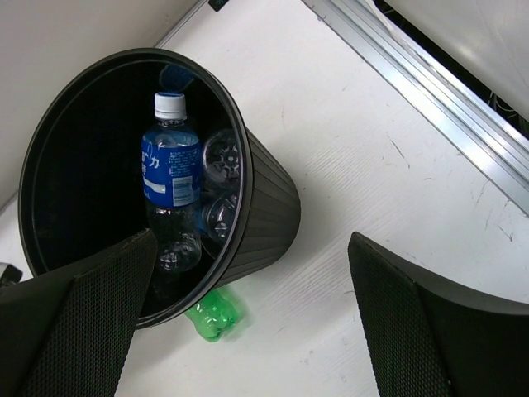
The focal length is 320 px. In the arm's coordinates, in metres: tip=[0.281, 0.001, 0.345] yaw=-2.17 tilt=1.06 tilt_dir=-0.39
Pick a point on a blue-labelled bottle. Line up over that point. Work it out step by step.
Blue-labelled bottle: pixel (171, 165)
Where the gripper would land: (342, 246)
Gap right in the picture ≈ -0.141 m
Gap up in the picture ≈ 0.078 m
Picture right, in the arm's axes = (cos(yaw), sin(yaw)) = (cos(-2.17), sin(-2.17)) = (-0.564, -0.826)
Picture up, in the arm's axes = (-sin(yaw), cos(yaw)) = (0.826, -0.564)
Move = gap right * picture right + gap up * picture up = -0.141 * (-0.564, -0.826) + 0.078 * (0.826, -0.564) = (0.144, 0.072) m
Target = tip + move = (0.281, 0.001) + (0.144, 0.072) = (0.425, 0.073) m
Distance to move = sqrt(0.144^2 + 0.072^2) = 0.161 m
Lined up already (within 0.02 m)? 0.161 >= 0.02, so no
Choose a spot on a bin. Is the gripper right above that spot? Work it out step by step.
Bin: pixel (81, 200)
Where the gripper would land: (342, 246)
Gap right in the picture ≈ -0.253 m
Gap up in the picture ≈ 0.045 m
Picture right, in the arm's axes = (cos(yaw), sin(yaw)) = (cos(-2.17), sin(-2.17)) = (-0.564, -0.826)
Picture up, in the arm's axes = (-sin(yaw), cos(yaw)) = (0.826, -0.564)
Move = gap right * picture right + gap up * picture up = -0.253 * (-0.564, -0.826) + 0.045 * (0.826, -0.564) = (0.180, 0.184) m
Target = tip + move = (0.281, 0.001) + (0.180, 0.184) = (0.461, 0.185) m
Distance to move = sqrt(0.180^2 + 0.184^2) = 0.257 m
Lined up (within 0.02 m)? 0.257 >= 0.02, so no
